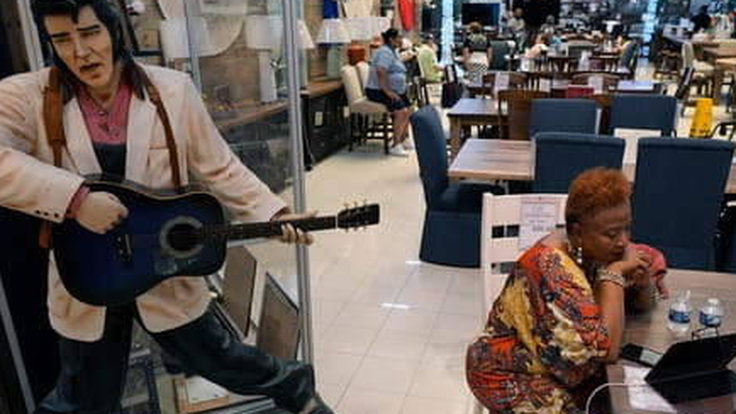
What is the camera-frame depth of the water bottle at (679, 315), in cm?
188.7
